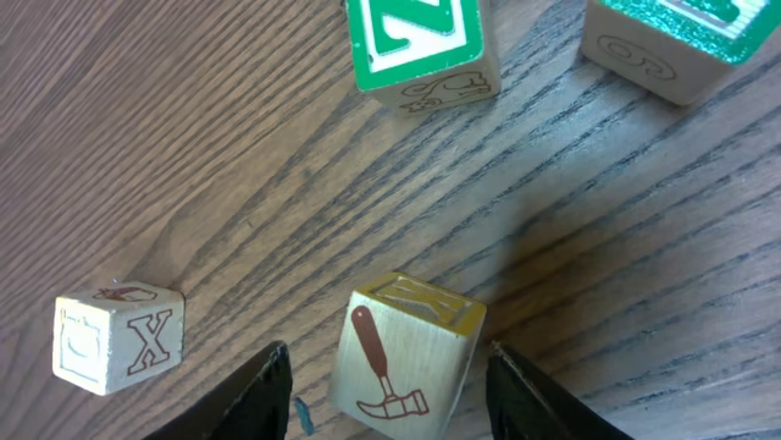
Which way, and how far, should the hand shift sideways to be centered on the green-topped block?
right: 0.052 meters
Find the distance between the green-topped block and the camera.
0.068 meters
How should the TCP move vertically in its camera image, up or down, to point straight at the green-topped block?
up
